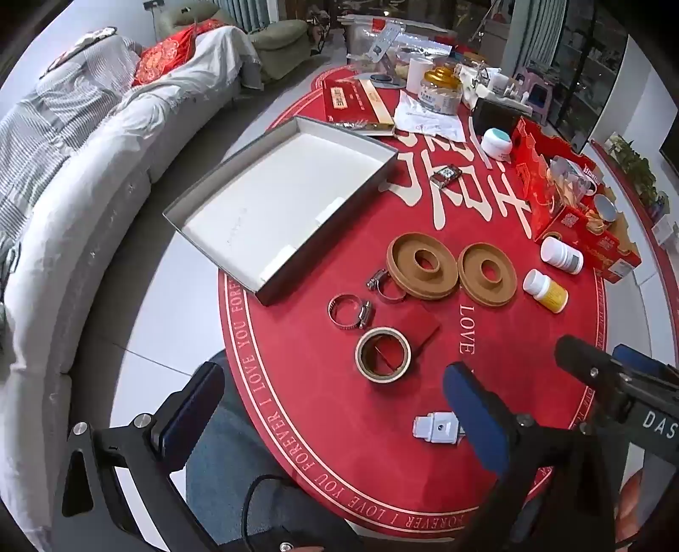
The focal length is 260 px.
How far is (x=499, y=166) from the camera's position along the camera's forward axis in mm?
384

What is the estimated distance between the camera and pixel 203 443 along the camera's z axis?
0.675 feet

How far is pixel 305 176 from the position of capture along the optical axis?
35.5cm

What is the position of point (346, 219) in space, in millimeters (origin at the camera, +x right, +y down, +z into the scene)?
(17, -89, 321)

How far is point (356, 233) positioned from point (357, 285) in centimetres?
7.1

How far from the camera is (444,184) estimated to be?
34.4cm

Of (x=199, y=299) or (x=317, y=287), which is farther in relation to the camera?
(x=199, y=299)

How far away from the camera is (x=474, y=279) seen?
27.8cm

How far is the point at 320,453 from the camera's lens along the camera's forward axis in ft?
0.686

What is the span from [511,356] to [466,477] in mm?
142

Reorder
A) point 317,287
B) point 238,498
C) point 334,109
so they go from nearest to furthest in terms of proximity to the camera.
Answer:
point 238,498
point 317,287
point 334,109

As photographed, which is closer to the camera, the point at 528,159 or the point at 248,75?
the point at 528,159

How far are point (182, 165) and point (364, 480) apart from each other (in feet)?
4.636

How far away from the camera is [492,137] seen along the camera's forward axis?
1.180 ft

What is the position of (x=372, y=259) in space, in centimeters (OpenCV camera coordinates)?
(4.5, -3.6, 29.6)

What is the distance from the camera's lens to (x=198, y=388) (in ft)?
0.277

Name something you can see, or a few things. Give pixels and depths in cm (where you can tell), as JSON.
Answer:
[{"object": "white plug", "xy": [437, 429], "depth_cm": 20.0}, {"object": "sofa", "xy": [85, 170]}, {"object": "tape roll", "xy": [383, 355], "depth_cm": 23.9}]

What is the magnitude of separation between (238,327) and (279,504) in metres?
0.183
